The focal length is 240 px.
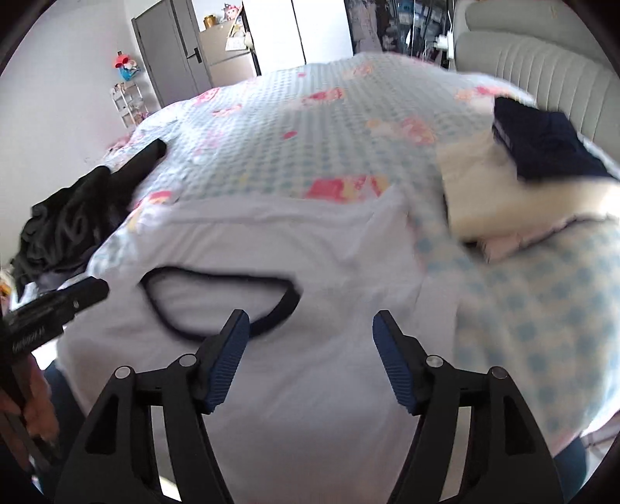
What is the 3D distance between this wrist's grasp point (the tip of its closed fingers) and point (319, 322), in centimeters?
5.1

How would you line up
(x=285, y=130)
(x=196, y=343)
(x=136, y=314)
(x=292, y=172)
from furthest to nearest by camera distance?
(x=285, y=130) > (x=292, y=172) > (x=136, y=314) > (x=196, y=343)

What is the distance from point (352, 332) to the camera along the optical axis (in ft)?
0.539

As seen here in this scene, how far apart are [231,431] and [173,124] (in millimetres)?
1145

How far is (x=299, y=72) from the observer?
32.16 inches

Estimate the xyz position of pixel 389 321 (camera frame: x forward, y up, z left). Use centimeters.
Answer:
(9.6, -3.0, -3.5)

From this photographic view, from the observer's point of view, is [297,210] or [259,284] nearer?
[259,284]

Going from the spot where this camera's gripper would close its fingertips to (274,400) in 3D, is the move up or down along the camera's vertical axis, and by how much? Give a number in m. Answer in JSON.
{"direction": "down", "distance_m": 0.067}

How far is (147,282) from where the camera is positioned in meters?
0.237

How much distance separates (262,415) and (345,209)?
8.75 inches

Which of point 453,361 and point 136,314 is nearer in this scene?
point 453,361

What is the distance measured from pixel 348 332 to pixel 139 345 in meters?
0.210

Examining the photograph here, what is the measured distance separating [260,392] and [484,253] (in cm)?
22.8

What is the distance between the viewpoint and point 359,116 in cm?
47.9

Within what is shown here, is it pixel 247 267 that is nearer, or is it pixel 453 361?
pixel 453 361

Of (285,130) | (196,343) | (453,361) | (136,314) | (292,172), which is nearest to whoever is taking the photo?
(453,361)

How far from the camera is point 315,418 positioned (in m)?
0.132

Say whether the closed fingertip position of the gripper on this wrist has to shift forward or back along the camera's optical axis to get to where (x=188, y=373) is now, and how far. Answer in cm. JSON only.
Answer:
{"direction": "back", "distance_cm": 6.5}

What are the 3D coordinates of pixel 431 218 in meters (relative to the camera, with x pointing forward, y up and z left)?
(0.214, 0.034, -0.122)

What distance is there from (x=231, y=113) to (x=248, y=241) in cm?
68.0

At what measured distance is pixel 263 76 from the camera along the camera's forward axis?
877mm

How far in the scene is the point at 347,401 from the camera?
13.5cm

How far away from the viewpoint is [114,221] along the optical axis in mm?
370

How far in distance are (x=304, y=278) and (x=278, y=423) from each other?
12.4cm

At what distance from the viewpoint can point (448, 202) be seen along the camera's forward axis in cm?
19.9

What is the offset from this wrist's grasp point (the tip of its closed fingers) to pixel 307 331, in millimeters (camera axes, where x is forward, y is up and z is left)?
(45, -23, 2)

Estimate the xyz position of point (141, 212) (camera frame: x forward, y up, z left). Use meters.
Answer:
(0.371, 0.077, 0.319)
